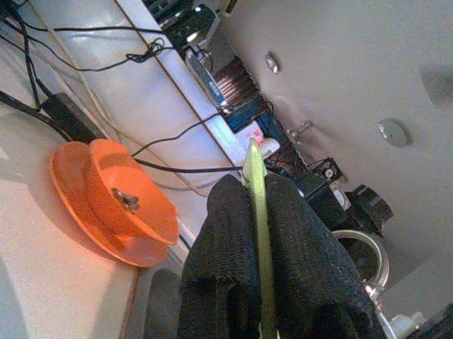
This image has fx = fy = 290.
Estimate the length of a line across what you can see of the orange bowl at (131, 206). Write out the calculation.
Physical span: about 13.0 cm
Edge pixels: (90, 157), (160, 241)
Span in pixels = sqrt((160 - 90)^2 + (241 - 157)^2) = 109 px
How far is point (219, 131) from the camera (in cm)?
56.2
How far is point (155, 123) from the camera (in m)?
0.545
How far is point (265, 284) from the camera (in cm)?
6.8
